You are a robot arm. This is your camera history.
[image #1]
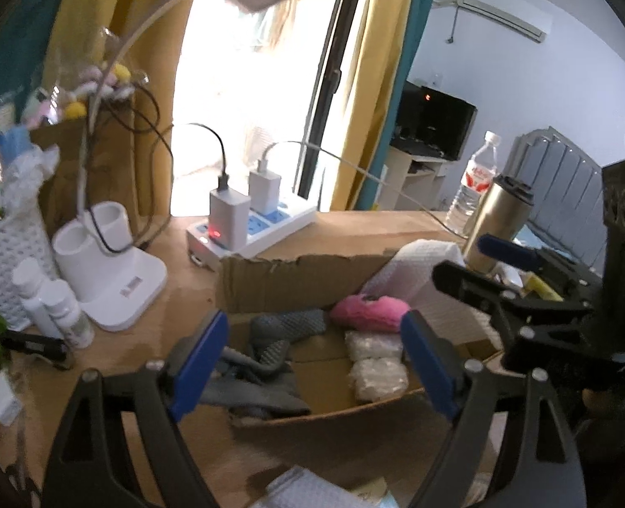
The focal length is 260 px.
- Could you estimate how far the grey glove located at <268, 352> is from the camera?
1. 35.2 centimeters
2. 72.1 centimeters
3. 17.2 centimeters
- 3.
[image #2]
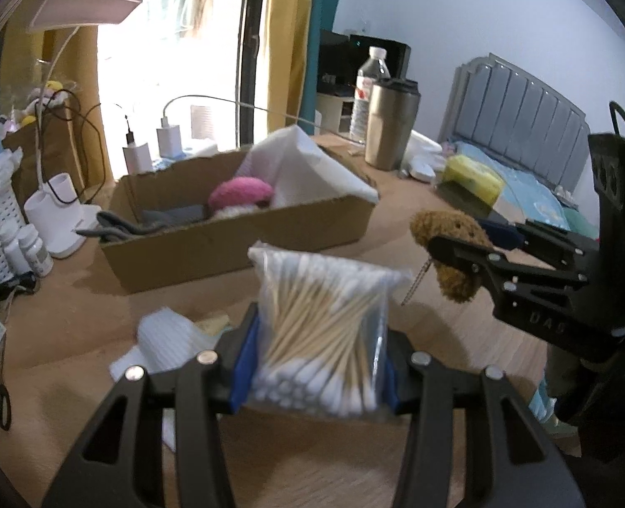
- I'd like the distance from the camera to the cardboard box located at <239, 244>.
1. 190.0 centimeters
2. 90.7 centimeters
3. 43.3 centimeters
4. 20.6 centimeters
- 4.
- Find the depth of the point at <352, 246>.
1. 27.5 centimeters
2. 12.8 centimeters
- 1.
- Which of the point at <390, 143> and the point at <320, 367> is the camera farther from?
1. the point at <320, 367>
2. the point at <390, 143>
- 2.
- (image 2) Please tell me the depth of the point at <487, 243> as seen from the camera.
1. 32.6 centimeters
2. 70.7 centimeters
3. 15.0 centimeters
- 3.
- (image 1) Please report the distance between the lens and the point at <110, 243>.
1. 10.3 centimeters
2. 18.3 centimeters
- 2.
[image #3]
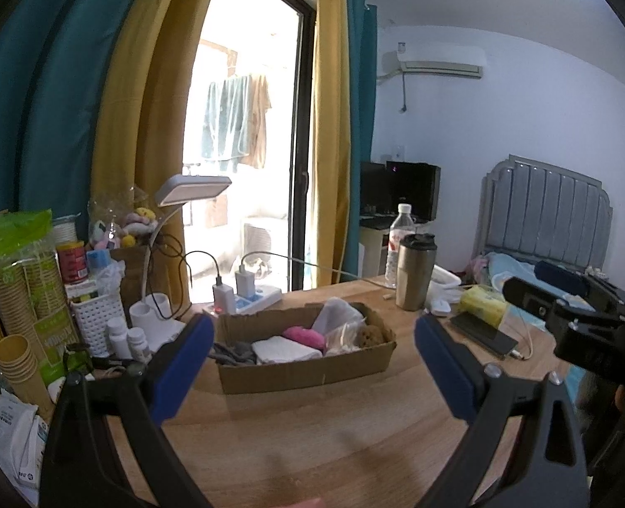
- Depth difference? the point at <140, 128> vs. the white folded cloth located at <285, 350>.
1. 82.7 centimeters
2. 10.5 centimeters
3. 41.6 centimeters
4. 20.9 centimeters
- 2.
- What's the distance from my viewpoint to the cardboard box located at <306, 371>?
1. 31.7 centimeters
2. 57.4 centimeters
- 1.
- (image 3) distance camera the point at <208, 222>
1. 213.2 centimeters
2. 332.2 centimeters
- 1.
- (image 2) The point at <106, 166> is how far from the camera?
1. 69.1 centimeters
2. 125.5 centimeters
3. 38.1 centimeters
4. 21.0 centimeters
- 3.
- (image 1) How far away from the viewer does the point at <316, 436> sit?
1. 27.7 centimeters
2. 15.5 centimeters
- 2.
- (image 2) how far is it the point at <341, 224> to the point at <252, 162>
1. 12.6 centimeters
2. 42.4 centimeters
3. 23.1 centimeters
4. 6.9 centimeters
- 1.
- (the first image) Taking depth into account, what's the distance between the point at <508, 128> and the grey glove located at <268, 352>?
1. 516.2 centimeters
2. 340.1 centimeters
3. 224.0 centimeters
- 3.
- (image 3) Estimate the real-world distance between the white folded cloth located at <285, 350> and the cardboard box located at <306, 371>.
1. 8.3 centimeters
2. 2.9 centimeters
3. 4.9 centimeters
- 3.
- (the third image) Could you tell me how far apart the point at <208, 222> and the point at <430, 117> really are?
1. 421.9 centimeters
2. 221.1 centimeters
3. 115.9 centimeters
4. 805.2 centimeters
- 2.
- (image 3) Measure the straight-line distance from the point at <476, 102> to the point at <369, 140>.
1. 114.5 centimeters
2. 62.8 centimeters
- 1.
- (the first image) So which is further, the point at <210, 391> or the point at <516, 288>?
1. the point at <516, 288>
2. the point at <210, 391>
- 1.
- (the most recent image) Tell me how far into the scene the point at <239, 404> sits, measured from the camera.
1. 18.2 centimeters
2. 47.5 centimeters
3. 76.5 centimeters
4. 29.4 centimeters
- 4.
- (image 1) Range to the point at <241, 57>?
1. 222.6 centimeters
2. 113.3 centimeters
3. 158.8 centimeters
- 2.
